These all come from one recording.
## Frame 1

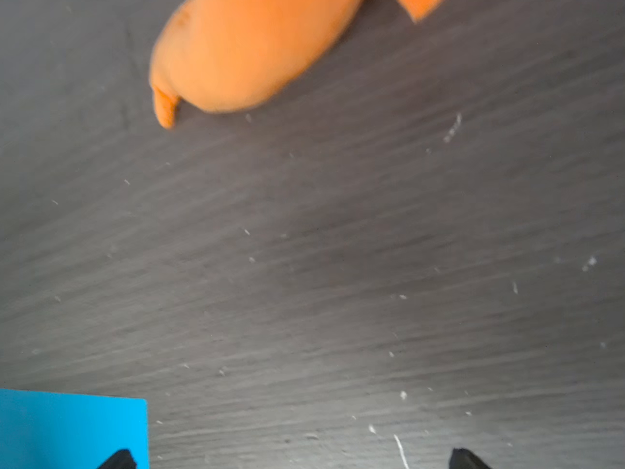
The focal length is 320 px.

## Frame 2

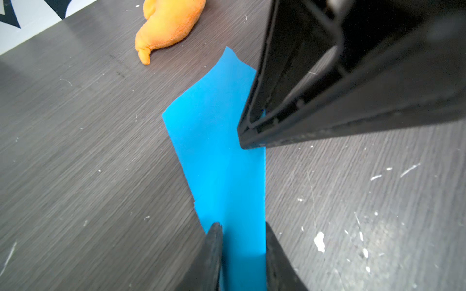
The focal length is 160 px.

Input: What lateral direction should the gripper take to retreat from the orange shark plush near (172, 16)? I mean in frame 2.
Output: right
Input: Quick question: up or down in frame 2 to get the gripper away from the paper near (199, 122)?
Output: down
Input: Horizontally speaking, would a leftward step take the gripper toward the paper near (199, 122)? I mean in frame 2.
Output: Yes.
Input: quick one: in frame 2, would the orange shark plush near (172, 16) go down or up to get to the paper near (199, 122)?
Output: down
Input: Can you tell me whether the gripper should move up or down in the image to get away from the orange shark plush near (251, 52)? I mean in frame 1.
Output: down
